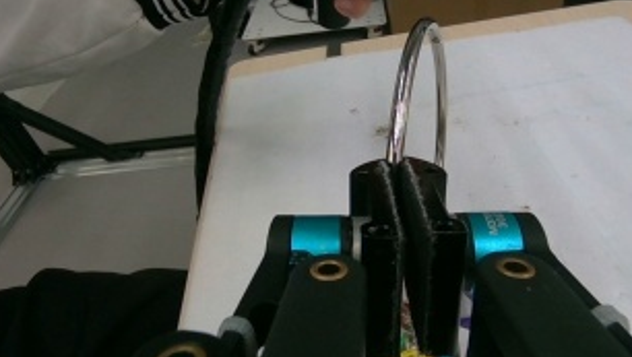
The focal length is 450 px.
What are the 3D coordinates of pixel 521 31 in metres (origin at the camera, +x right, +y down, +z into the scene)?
(0.268, -0.191, 0.567)

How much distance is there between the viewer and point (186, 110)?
1.983m

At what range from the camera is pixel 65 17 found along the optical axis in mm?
333

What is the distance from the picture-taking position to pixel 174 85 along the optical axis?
2199 millimetres

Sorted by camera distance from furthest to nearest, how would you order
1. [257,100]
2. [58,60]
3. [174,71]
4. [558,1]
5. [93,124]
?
[174,71], [93,124], [558,1], [257,100], [58,60]

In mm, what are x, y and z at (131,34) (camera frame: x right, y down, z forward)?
(-140, -110, 351)

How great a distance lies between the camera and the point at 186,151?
1739 millimetres

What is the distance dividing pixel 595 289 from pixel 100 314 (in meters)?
0.440

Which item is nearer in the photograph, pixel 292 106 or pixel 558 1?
pixel 292 106

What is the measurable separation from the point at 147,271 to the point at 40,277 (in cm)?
10.7

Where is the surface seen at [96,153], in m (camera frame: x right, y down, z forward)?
(-0.835, -0.095, 1.769)

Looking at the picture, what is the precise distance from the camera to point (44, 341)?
436 millimetres

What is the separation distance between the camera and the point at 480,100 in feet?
1.510

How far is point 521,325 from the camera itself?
0.056 m

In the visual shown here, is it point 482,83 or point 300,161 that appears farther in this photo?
point 482,83

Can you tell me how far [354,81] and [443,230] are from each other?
0.471 m

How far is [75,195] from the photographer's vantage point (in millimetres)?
1651

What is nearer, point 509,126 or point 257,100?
point 509,126

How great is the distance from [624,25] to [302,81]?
0.408 m

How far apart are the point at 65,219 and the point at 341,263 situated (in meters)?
1.715

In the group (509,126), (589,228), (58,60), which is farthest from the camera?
(509,126)

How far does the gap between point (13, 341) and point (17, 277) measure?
114.2cm

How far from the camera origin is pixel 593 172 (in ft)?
1.156
